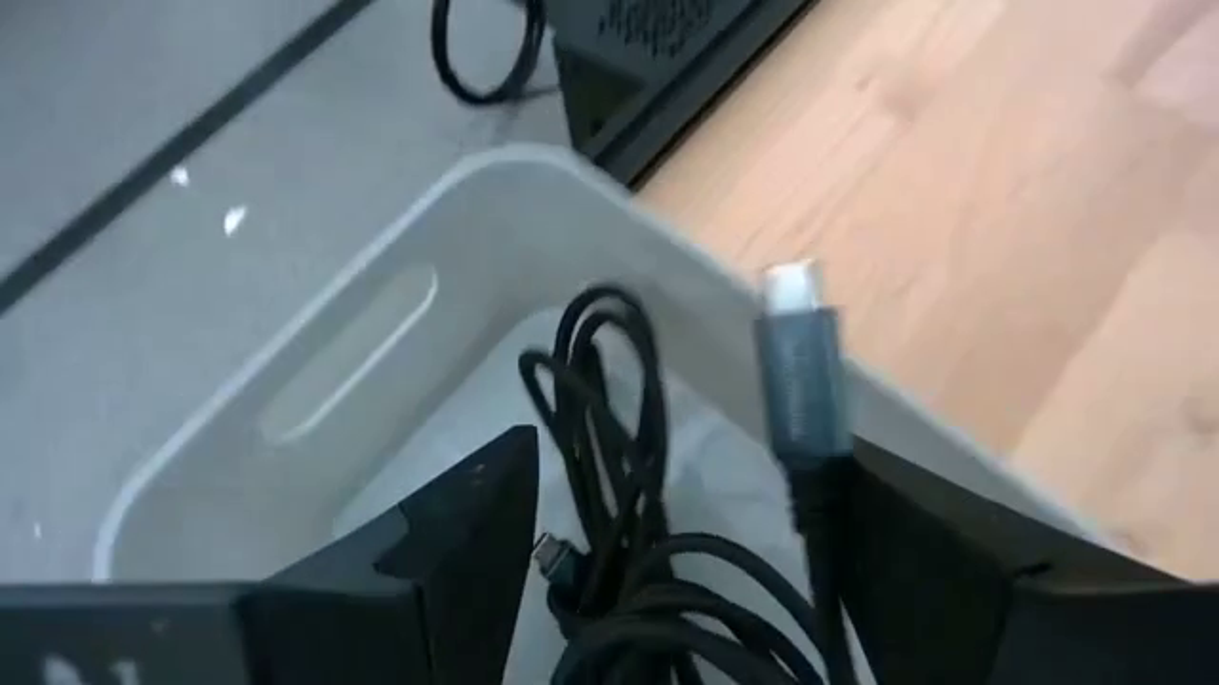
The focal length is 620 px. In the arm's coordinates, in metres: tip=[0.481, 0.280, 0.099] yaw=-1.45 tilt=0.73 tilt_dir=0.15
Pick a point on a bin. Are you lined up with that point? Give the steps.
Bin: at (479, 191)
Spot straight below the gripper: (659, 503)
Error right in the picture ≈ -0.042 m
Error up in the picture ≈ 0.067 m
Picture right, in the arm's axes = (cos(yaw), sin(yaw)) = (cos(-1.45), sin(-1.45)) = (0.121, -0.993)
Picture up, in the arm's axes = (-sin(yaw), cos(yaw)) = (0.993, 0.121)
Move = error right × picture right + error up × picture up = -0.042 × (0.121, -0.993) + 0.067 × (0.993, 0.121) = (0.061, 0.050) m
Target = tip + move = (0.481, 0.280) + (0.061, 0.050) = (0.542, 0.330) m
Length of the move = √(0.061² + 0.050²) = 0.079 m
Lined up (within 0.02 m)? 0.079 ≥ 0.02, so no
